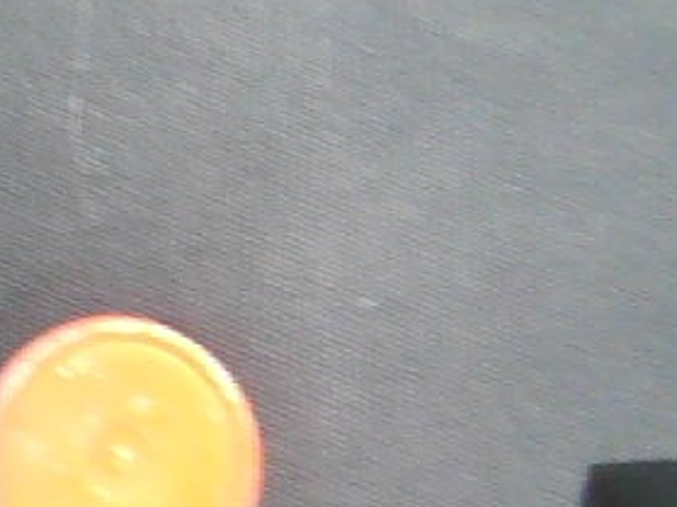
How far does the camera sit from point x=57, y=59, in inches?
Approx. 11 in.
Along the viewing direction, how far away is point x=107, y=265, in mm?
Approx. 271 mm.
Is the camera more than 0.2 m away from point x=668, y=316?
Yes.
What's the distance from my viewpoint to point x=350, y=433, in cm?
Approx. 27 cm.
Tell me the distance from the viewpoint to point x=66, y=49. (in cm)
Approx. 28 cm.
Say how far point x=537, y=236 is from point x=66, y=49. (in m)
Approx. 0.12 m.
